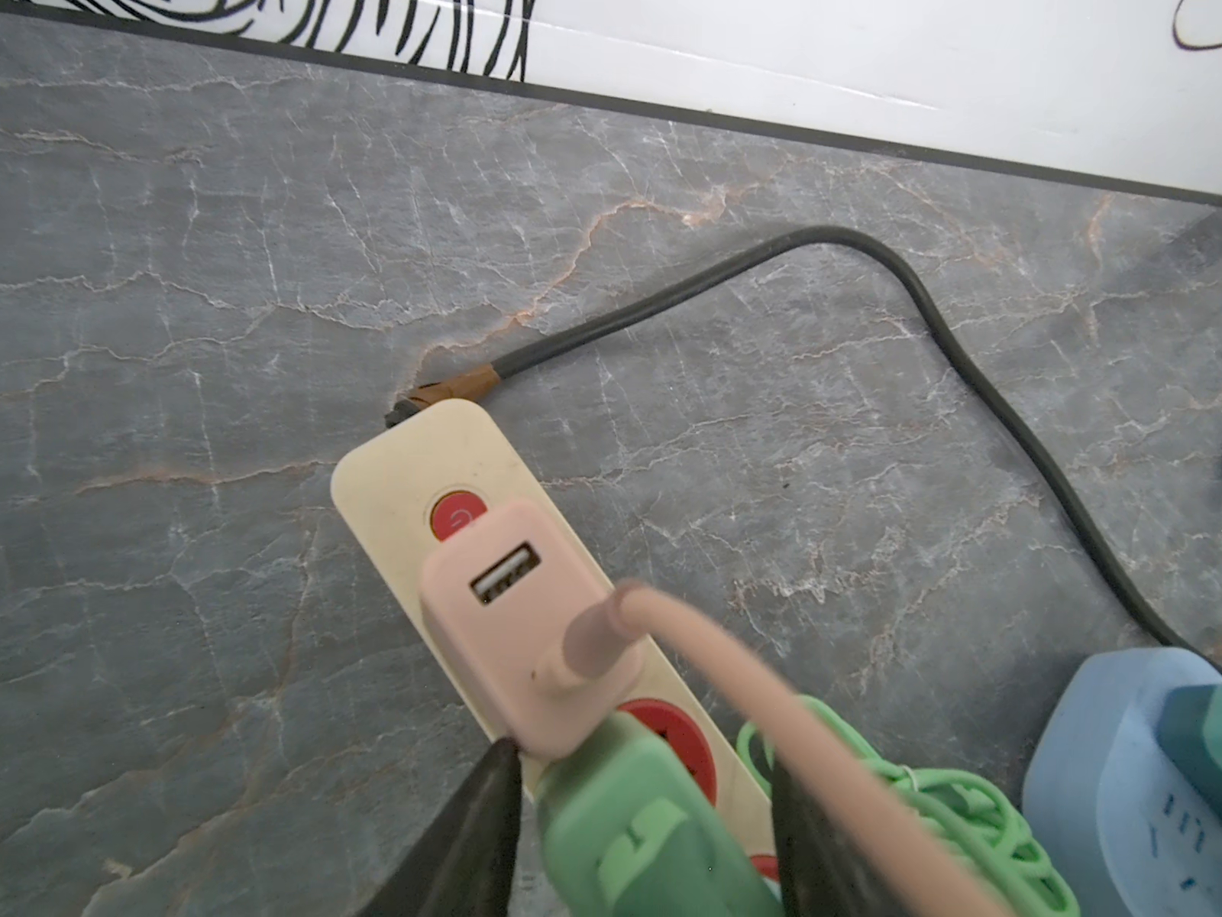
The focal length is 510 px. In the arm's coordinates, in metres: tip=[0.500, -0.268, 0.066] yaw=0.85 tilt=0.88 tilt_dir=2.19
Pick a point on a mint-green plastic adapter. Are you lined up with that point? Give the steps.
Mint-green plastic adapter: pixel (634, 842)
Where the gripper would land if lowered straight down: (647, 754)
Error right in the picture ≈ -0.005 m
Error up in the picture ≈ -0.011 m
Picture right, in the arm's axes = (cos(yaw), sin(yaw)) = (cos(0.85), sin(0.85)) = (0.660, 0.751)
Picture up, in the arm's axes = (-sin(yaw), cos(yaw)) = (-0.751, 0.660)
Move = error right * picture right + error up * picture up = -0.005 * (0.660, 0.751) + (-0.011) * (-0.751, 0.660) = (0.005, -0.011) m
Target = tip + move = (0.500, -0.268) + (0.005, -0.011) = (0.505, -0.279) m
Length of the move = sqrt(0.005^2 + (-0.011)^2) = 0.012 m
Lined up (within 0.02 m)? 0.012 < 0.02, so yes
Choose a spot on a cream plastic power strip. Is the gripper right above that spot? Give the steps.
Cream plastic power strip: pixel (428, 461)
Where the gripper would land if lowered straight down: (647, 754)
Error right in the picture ≈ -0.051 m
Error up in the picture ≈ 0.062 m
Picture right, in the arm's axes = (cos(yaw), sin(yaw)) = (cos(0.85), sin(0.85)) = (0.660, 0.751)
Picture up, in the arm's axes = (-sin(yaw), cos(yaw)) = (-0.751, 0.660)
Move = error right * picture right + error up * picture up = -0.051 * (0.660, 0.751) + 0.062 * (-0.751, 0.660) = (-0.080, 0.003) m
Target = tip + move = (0.500, -0.268) + (-0.080, 0.003) = (0.420, -0.265) m
Length of the move = sqrt((-0.080)^2 + 0.003^2) = 0.080 m
Lined up (within 0.02 m)? 0.080 >= 0.02, so no
